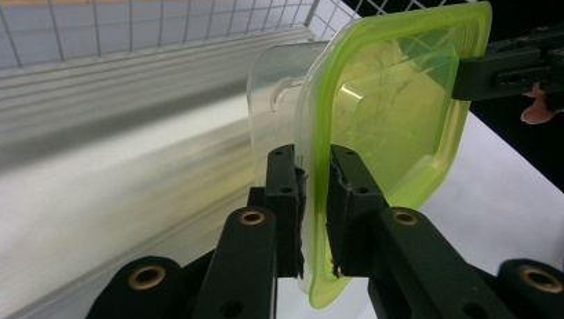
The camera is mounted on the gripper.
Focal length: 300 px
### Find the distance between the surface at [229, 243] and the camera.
6.3 cm from the camera.

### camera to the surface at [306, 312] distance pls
About 19.5 cm.

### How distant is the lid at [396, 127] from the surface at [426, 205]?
Somewhere around 15.3 cm.

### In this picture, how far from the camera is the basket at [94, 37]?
Its depth is about 24.6 cm.

